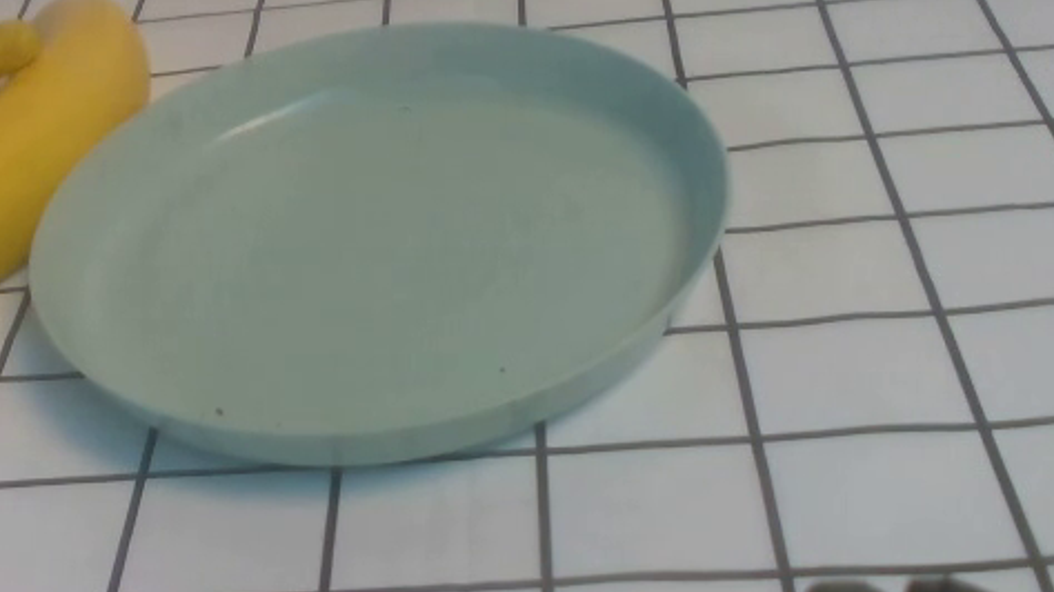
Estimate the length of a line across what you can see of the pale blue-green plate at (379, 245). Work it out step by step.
Physical size ≈ 18.3 cm
Edge pixels: (37, 303), (725, 188)
Apparent size = √((725 − 37)² + (303 − 188)²) = 698 px
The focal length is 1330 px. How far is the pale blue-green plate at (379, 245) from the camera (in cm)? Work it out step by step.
Depth = focal length × physical size ÷ apparent size = 1330 × 18.3 ÷ 698 = 34.9 cm
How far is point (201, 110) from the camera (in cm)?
41.8
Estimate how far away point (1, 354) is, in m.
0.365
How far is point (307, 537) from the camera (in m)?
0.302
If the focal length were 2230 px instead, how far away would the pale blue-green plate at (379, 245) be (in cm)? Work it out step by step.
Depth = focal length × physical size ÷ apparent size = 2230 × 18.3 ÷ 698 = 58.5 cm
